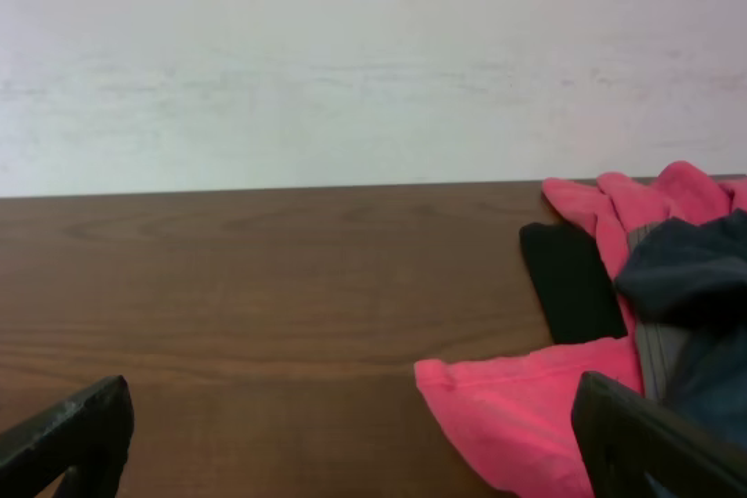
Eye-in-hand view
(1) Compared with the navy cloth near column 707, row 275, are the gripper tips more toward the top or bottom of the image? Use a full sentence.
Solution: The gripper tips are nearer the bottom of the image than the navy cloth near column 707, row 275.
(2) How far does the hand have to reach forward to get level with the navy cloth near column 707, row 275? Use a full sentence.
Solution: Along the gripper's pointing direction, the navy cloth near column 707, row 275 lies ahead of the fingertips by 6.5in.
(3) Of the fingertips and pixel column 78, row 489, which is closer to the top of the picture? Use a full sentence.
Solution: The fingertips are nearer the top of the picture than pixel column 78, row 489.
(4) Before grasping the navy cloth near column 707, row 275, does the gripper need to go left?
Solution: Nope
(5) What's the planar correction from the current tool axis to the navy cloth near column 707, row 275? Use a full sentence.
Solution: The sideways and vertical offset from the gripper's axis to the navy cloth near column 707, row 275 is 8.4in right and 2.2in down.
